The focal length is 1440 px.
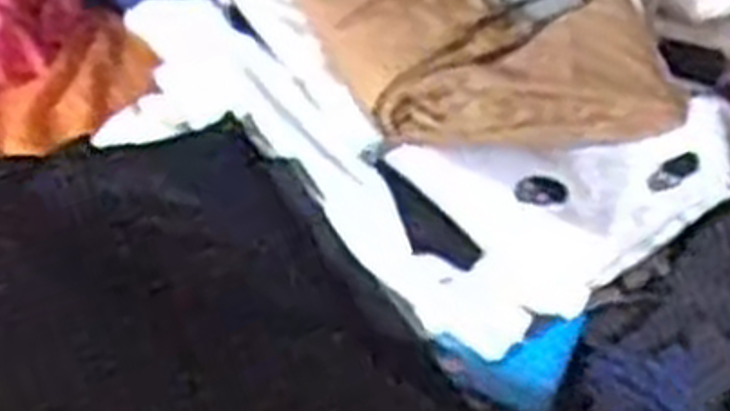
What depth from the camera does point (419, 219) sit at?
0.61 meters

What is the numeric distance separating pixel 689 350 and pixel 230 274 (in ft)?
0.63

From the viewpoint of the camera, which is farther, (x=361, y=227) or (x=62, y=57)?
(x=62, y=57)

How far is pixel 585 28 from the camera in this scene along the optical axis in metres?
0.63

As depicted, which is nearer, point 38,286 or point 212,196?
point 38,286

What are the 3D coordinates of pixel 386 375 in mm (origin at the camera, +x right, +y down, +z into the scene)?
(9, 69, 592)

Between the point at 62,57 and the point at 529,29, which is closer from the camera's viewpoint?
the point at 529,29

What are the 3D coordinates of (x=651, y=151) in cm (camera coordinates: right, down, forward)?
(12.3, -2.3, 61.2)

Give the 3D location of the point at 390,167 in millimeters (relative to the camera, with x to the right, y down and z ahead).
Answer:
(11, -16, 613)

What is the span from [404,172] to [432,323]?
0.240 ft

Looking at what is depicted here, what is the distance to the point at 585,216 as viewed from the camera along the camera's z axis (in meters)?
0.58

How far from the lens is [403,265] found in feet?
2.10

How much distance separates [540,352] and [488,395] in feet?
0.10

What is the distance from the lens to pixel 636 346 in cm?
61.7

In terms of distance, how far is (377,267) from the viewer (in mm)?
649

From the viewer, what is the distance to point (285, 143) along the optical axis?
68.0 centimetres

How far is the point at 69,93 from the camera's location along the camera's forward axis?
1.00 m

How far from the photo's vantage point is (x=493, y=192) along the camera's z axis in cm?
58.9

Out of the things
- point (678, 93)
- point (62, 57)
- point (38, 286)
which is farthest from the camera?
point (62, 57)

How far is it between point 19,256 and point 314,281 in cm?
12.2

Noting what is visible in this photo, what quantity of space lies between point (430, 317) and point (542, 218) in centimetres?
8.4

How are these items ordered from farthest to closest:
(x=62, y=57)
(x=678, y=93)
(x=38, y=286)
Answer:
1. (x=62, y=57)
2. (x=678, y=93)
3. (x=38, y=286)

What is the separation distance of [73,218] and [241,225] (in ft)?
0.23
